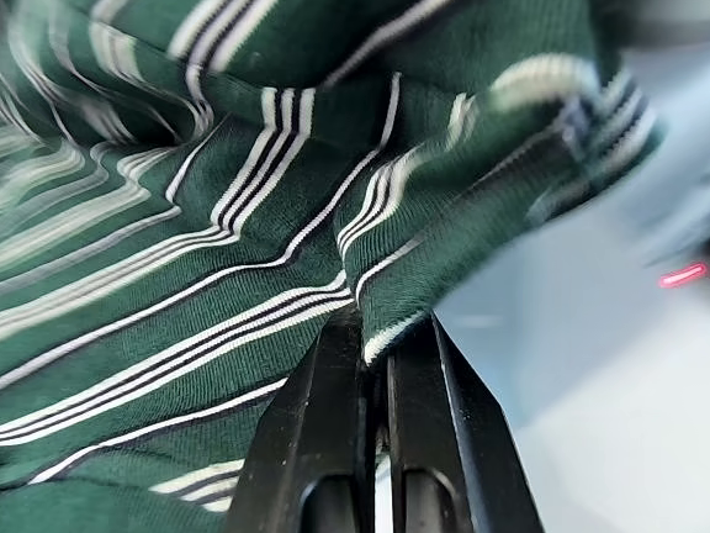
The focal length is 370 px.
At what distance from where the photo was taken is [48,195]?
0.159m

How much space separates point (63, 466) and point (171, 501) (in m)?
0.040

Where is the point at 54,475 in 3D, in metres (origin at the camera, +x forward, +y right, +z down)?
(0.105, -0.087, 0.061)

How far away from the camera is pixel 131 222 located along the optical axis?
0.134 m

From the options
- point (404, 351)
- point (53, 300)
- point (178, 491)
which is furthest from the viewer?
point (53, 300)

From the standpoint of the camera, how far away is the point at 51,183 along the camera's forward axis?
0.162 m

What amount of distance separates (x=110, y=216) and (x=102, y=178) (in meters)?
0.020

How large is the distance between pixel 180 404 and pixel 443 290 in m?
0.080

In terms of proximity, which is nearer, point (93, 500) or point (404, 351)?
point (404, 351)

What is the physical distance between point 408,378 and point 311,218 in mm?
63

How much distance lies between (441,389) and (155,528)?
0.270 ft

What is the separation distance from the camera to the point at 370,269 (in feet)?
0.255

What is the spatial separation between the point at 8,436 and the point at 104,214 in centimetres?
7.9

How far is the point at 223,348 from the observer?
0.338ft

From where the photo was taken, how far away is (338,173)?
4.24 inches

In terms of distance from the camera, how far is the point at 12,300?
0.456 feet

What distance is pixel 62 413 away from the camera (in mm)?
112

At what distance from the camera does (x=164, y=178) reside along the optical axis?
130 mm

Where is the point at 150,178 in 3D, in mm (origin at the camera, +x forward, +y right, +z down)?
(133, -71, -31)

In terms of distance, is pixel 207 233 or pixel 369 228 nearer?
pixel 369 228

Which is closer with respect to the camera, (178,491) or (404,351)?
(404,351)

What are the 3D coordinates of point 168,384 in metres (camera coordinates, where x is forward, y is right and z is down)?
(0.104, -0.053, 0.033)

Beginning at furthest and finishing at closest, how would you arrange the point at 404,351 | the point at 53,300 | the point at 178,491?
the point at 53,300 > the point at 178,491 > the point at 404,351
